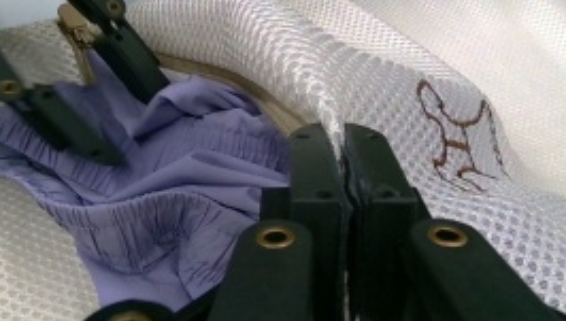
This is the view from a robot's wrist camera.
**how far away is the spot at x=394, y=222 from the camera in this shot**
Somewhere near 7.8 cm.

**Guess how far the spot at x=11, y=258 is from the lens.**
It's 18.5 cm away.

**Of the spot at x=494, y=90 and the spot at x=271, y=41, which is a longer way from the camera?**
I'd go with the spot at x=494, y=90.

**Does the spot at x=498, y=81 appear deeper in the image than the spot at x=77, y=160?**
yes

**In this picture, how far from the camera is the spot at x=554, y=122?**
28.8 cm from the camera.

